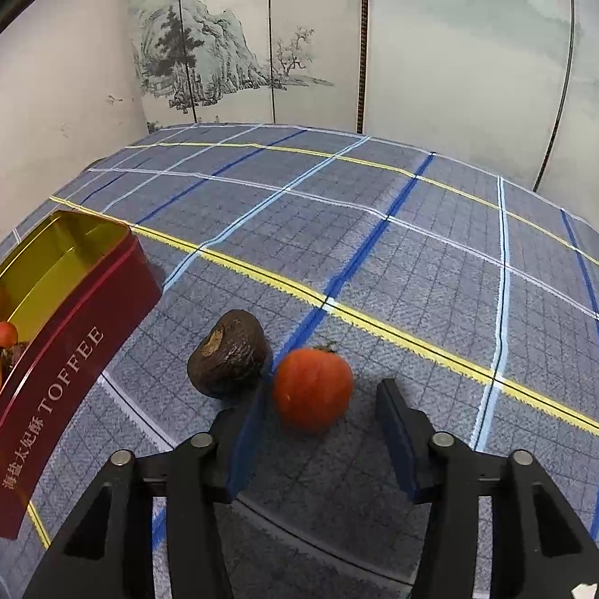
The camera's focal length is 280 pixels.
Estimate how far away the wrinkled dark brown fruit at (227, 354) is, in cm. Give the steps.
True size ≈ 2.8 cm
Edge pixels: (205, 336), (258, 379)
Size in pixels = √((258 − 205)² + (379 − 336)²) = 68 px
Depth = focal length × true size / size in pixels = 280 × 2.8 / 68 = 11.5 cm
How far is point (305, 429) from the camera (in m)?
0.105
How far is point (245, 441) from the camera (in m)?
0.082
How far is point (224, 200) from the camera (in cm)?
24.1
